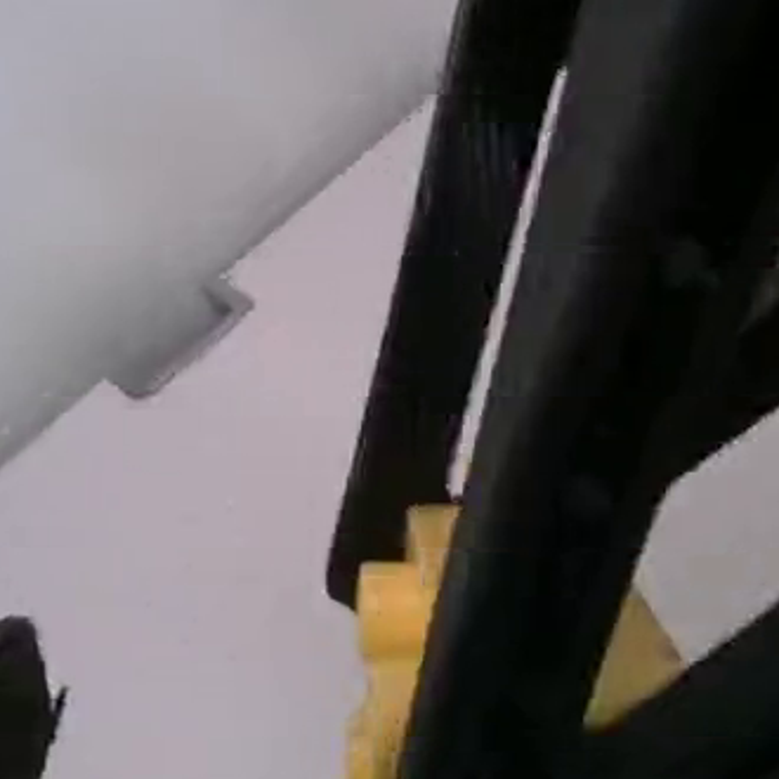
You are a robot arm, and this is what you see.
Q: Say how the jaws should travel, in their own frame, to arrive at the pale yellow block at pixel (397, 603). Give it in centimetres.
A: Shift 0.8 cm to the left, 1.5 cm up and 0.8 cm back.
